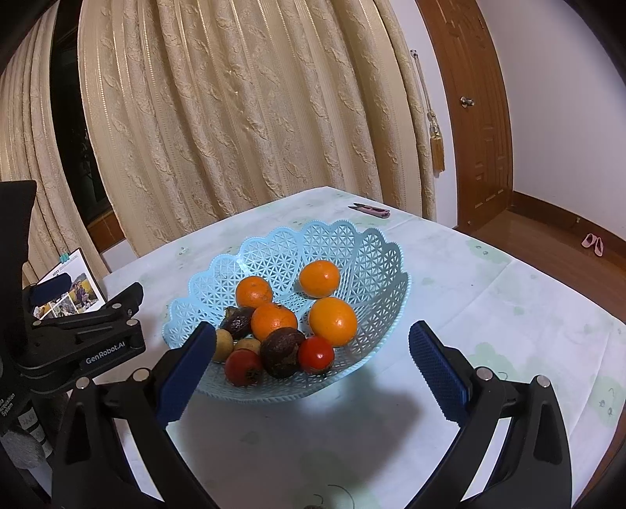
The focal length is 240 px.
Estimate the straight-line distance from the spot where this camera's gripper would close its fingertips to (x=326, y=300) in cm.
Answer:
6.1

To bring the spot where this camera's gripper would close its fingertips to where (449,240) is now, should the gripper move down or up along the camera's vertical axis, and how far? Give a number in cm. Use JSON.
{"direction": "up", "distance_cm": 5.8}

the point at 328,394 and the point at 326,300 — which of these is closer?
the point at 328,394

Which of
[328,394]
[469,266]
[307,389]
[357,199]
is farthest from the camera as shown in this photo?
[357,199]

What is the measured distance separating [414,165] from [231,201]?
0.70 m

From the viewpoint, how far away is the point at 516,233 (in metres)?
1.34

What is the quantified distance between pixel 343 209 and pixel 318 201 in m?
0.08

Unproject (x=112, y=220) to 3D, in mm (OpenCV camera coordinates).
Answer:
(-696, -130, 630)

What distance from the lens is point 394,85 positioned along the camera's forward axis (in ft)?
2.27

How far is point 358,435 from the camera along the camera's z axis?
0.393 ft

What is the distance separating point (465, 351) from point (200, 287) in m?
0.26

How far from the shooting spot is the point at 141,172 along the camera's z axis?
1.903ft

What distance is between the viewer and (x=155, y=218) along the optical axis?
0.66 metres

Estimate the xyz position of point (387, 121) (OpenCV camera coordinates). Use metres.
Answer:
(0.284, -0.500, 0.753)

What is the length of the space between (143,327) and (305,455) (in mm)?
292

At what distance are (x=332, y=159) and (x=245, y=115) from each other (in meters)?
0.33

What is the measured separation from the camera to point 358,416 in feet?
0.43

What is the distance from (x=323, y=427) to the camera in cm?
13.1

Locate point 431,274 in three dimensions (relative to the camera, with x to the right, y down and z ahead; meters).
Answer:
(0.127, 0.018, 0.230)

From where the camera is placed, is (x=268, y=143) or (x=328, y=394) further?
(x=268, y=143)

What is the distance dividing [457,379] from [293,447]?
0.12 m

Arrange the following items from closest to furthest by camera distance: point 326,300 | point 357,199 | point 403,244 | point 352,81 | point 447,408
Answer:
point 447,408 → point 326,300 → point 403,244 → point 357,199 → point 352,81

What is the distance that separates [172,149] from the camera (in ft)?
2.02

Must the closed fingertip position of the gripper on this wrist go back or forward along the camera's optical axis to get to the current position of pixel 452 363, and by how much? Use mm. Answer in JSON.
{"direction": "back", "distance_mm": 59}

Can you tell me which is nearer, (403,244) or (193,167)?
(403,244)

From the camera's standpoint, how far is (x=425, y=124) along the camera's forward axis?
0.77 meters

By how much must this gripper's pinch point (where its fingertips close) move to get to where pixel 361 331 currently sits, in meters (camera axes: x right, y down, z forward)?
(0.038, 0.021, 0.049)
